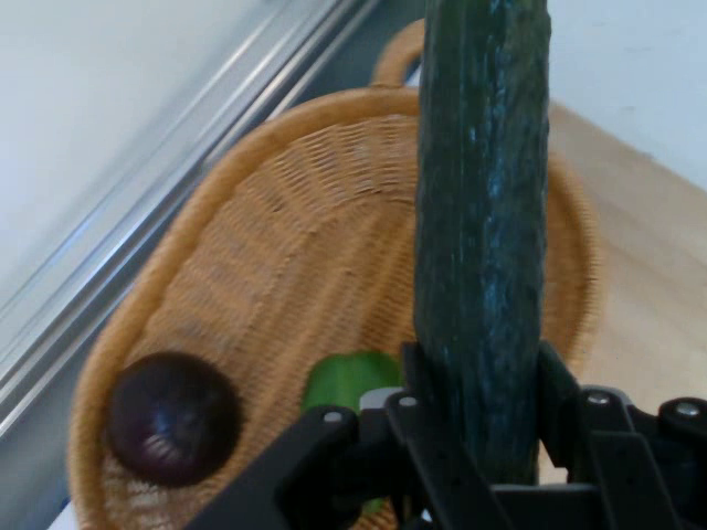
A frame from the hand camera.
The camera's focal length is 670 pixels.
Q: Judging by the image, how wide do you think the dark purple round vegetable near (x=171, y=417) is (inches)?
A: 3.0 in or so.
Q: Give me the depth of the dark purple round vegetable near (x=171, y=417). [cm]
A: It's roughly 38.4 cm from the lens.
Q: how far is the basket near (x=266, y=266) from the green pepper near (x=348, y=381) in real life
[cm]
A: It comes to 14.0 cm.
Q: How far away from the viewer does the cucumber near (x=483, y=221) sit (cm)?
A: That's 15.7 cm.
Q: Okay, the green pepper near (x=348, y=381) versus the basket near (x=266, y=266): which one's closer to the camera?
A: The green pepper is the nearer one.
